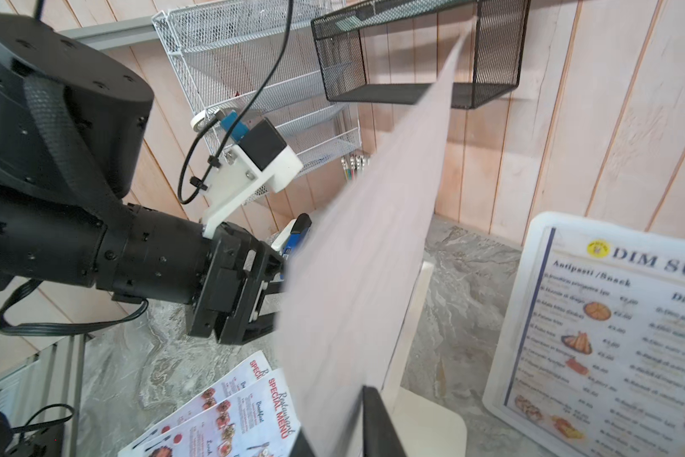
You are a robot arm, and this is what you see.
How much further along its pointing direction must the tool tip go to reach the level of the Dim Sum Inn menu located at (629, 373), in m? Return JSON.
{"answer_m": 0.102}
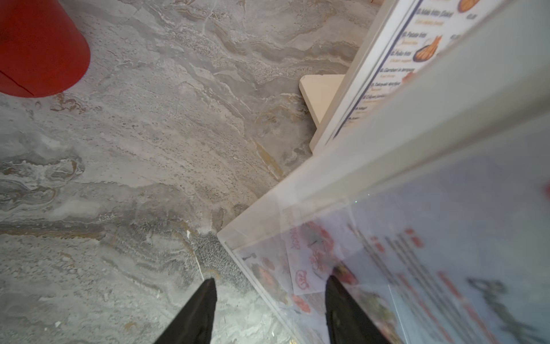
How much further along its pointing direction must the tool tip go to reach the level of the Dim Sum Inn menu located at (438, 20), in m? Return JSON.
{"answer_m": 0.099}
